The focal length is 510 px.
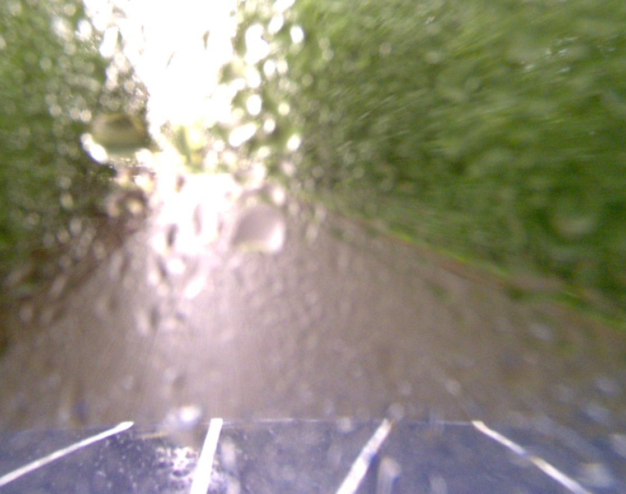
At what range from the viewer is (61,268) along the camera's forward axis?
7553 millimetres

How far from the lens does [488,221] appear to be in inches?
332

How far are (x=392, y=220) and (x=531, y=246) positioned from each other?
4393mm

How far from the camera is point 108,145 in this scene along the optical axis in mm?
13262

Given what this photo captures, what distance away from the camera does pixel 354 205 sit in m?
16.4

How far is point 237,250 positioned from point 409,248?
3184mm

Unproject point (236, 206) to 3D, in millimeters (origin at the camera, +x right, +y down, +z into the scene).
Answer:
(-2401, -1174, 15244)

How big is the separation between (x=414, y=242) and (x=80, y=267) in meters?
6.23

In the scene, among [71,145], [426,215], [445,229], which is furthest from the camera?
[426,215]

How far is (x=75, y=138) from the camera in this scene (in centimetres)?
796

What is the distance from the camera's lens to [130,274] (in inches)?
285

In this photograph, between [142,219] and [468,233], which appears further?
[142,219]

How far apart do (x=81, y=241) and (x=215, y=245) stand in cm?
297

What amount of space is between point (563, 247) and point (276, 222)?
22.4ft

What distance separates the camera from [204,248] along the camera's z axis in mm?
8746

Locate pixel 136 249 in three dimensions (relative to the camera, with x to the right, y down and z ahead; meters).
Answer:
(-3.24, 0.10, 8.94)

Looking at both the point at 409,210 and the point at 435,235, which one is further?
the point at 409,210

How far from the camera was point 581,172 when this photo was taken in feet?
22.6

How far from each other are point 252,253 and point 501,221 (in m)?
3.62

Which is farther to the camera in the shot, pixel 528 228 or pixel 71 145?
pixel 528 228

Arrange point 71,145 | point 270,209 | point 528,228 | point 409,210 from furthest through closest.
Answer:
point 270,209
point 409,210
point 528,228
point 71,145

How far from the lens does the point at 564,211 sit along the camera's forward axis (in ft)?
22.9

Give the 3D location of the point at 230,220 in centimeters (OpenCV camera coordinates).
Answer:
(-208, -62, 1227)
